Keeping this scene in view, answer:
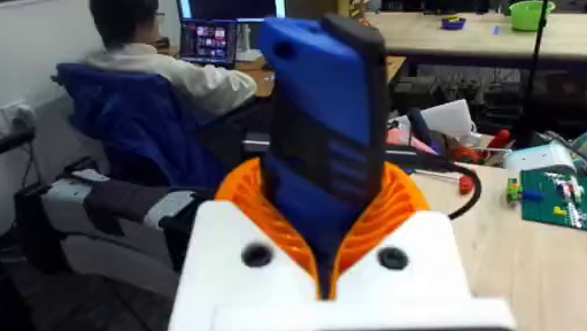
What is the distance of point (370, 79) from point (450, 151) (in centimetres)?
99.1

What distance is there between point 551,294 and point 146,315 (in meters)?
1.51

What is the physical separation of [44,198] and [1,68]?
1.96 m

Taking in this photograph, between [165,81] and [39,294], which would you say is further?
[39,294]

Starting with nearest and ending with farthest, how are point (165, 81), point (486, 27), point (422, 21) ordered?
1. point (165, 81)
2. point (486, 27)
3. point (422, 21)

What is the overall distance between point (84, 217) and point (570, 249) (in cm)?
65.7

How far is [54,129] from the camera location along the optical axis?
231.1 centimetres

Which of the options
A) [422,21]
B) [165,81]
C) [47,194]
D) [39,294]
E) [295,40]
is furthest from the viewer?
[422,21]

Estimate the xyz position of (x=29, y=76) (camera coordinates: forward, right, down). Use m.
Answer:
(2.148, -1.328, -0.451)

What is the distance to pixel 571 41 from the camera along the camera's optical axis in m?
1.92

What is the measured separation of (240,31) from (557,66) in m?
1.49

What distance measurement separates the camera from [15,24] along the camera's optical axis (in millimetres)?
2050

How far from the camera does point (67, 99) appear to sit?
2.34m

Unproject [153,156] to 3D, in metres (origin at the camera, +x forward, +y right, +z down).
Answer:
(1.439, -0.472, -0.030)

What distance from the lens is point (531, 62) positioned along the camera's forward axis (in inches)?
72.05

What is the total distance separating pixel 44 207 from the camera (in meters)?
0.49

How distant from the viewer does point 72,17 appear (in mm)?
2302

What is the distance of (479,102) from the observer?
2561mm

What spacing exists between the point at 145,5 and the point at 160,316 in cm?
116.4

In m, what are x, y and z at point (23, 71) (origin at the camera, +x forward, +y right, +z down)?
(2.116, -1.337, -0.467)

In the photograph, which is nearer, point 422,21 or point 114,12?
point 114,12

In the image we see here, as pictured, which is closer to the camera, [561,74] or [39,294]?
[39,294]

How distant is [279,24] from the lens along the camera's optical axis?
0.14m
